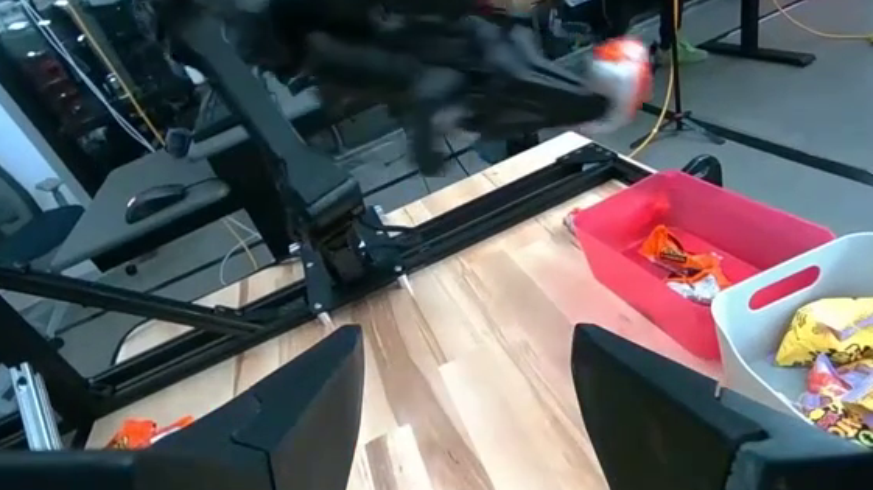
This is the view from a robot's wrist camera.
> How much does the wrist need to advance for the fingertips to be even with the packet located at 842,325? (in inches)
Close to 8.1 in.
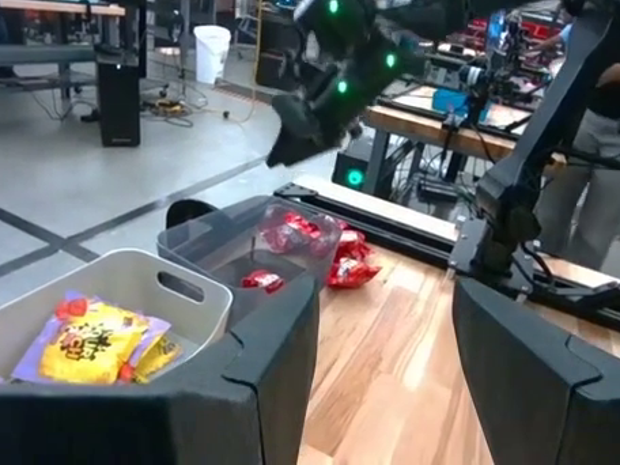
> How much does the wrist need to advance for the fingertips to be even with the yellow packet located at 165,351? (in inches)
Close to 9.8 in.
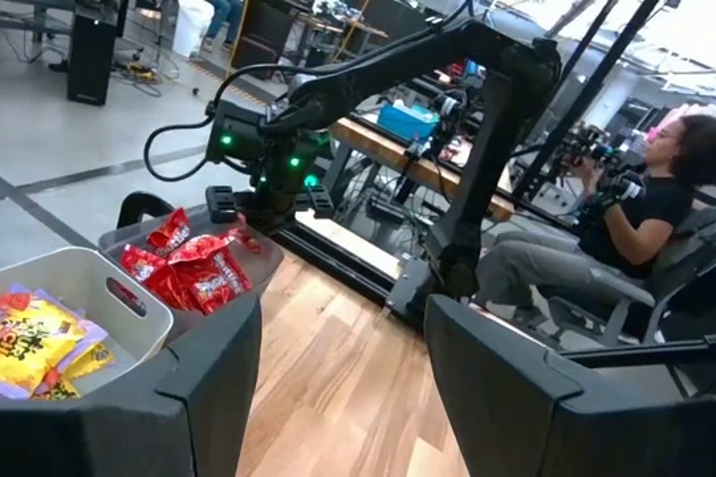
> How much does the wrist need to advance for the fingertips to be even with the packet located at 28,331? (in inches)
Close to 8.2 in.
